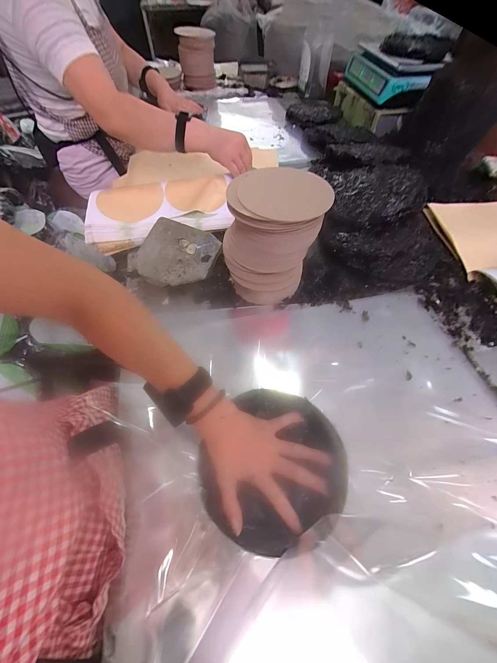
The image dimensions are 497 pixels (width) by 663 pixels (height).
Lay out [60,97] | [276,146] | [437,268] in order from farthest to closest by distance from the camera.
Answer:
[276,146]
[60,97]
[437,268]

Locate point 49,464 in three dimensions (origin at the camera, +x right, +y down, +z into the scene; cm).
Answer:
(-14.7, 9.8, 19.2)

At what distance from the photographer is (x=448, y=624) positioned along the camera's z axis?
27.9cm

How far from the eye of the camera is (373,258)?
50.9 centimetres

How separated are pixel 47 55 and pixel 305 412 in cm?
88.0

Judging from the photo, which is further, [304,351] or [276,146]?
[276,146]

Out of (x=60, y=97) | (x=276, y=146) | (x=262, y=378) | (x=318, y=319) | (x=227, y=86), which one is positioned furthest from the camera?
(x=227, y=86)

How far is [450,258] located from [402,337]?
0.262 meters

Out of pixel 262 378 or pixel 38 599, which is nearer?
pixel 38 599

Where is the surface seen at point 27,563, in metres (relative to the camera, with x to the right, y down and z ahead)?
(-0.142, 0.149, 0.166)

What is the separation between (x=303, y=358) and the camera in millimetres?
458

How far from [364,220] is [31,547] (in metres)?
0.645

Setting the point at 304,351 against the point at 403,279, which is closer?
the point at 304,351

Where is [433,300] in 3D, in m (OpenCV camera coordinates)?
(0.377, -0.063, 0.530)

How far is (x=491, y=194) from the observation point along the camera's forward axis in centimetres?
70.8

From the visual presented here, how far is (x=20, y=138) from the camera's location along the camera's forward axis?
1264 mm

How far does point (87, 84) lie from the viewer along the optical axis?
559mm

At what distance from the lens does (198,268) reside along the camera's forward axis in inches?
20.93

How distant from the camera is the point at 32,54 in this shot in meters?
0.599

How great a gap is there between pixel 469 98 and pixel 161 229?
82.6 cm

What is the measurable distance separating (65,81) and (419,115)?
91.9cm

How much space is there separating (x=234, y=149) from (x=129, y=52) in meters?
0.669

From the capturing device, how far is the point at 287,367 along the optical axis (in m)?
0.457
